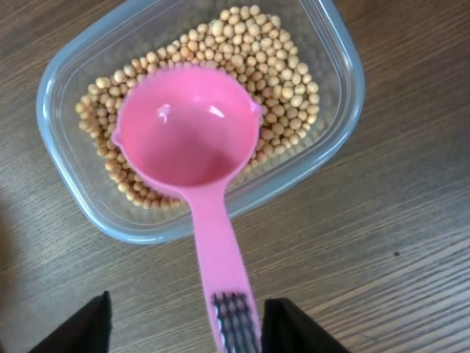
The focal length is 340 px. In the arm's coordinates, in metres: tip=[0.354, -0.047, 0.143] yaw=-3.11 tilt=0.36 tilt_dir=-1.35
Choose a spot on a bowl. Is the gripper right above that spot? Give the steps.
Bowl: at (139, 27)
Spot straight below the gripper: (208, 220)
Error right in the image ≈ -0.036 m
Error up in the image ≈ 0.112 m
Image right, in the arm's axes = (cos(yaw), sin(yaw)) = (cos(-3.11), sin(-3.11)) = (-1.000, -0.032)
Image up, in the arm's axes = (-sin(yaw), cos(yaw)) = (0.032, -1.000)
Move = error right × image right + error up × image up = -0.036 × (-1.000, -0.032) + 0.112 × (0.032, -1.000) = (0.040, -0.111) m
Goal = tip + move = (0.354, -0.047) + (0.040, -0.111) = (0.394, -0.158) m
Distance to move = √(0.040² + (-0.111)²) = 0.118 m
Lined up (within 0.02 m)? 0.118 ≥ 0.02, so no
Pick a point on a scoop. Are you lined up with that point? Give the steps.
Scoop: at (186, 137)
Spot straight below the gripper: (208, 220)
Error right in the image ≈ -0.011 m
Error up in the image ≈ 0.055 m
Image right, in the arm's axes = (cos(yaw), sin(yaw)) = (cos(-3.11), sin(-3.11)) = (-1.000, -0.032)
Image up, in the arm's axes = (-sin(yaw), cos(yaw)) = (0.032, -1.000)
Move = error right × image right + error up × image up = -0.011 × (-1.000, -0.032) + 0.055 × (0.032, -1.000) = (0.013, -0.055) m
Goal = tip + move = (0.354, -0.047) + (0.013, -0.055) = (0.367, -0.102) m
Distance to move = √(0.013² + (-0.055)²) = 0.057 m
Lined up (within 0.02 m)? 0.057 ≥ 0.02, so no
